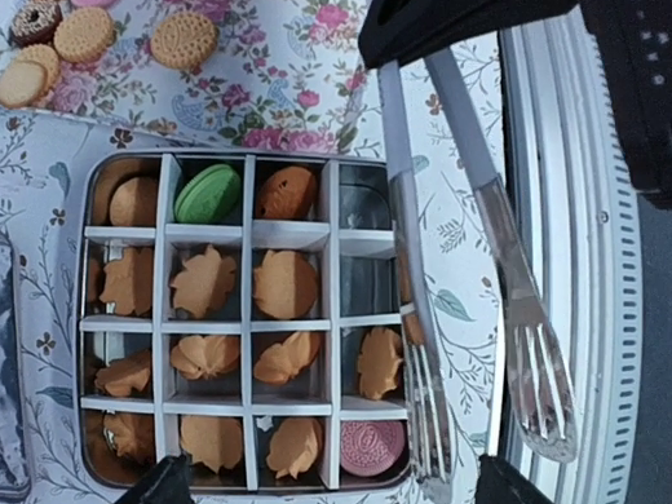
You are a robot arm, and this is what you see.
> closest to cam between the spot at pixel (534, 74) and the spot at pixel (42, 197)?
The spot at pixel (42, 197) is closer to the camera.
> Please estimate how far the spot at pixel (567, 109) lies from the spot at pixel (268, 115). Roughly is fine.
roughly 258 mm
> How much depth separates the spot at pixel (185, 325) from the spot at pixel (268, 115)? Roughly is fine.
74 mm farther.
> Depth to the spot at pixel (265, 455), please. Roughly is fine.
The spot at pixel (265, 455) sits about 233 mm away.
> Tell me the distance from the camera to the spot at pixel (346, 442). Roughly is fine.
I'd estimate 237 mm.
